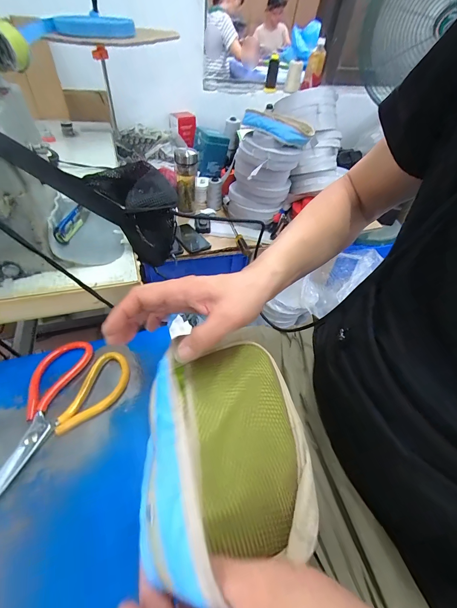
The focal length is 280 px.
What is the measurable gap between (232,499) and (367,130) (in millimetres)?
1702

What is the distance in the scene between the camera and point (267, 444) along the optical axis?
9.96 inches

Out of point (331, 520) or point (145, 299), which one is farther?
point (331, 520)

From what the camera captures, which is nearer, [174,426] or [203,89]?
[174,426]

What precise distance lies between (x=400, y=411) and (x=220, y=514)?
0.577ft

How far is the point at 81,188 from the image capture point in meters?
0.33

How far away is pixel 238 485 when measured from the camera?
0.23m

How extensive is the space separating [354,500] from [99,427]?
0.942 ft

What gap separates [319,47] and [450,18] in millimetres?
590

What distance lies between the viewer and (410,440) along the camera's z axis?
0.810 feet

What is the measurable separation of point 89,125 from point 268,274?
0.81m

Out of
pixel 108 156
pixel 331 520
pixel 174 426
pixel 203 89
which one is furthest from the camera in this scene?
pixel 203 89

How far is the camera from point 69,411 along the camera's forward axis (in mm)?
317

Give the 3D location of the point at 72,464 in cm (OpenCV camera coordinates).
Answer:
(-16.2, 16.7, 29.0)

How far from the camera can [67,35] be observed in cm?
63.1

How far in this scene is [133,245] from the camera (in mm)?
418

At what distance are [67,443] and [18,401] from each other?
9.0cm

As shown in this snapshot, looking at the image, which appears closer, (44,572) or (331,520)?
(44,572)

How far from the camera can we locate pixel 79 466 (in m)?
0.29

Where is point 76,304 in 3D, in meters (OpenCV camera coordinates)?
(-0.202, 0.000, 0.365)

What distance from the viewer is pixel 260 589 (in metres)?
0.16

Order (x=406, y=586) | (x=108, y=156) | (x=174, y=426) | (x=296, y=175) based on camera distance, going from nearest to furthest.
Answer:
(x=174, y=426)
(x=406, y=586)
(x=108, y=156)
(x=296, y=175)

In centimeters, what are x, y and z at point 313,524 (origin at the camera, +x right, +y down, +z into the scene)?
(6.7, 17.4, 22.5)
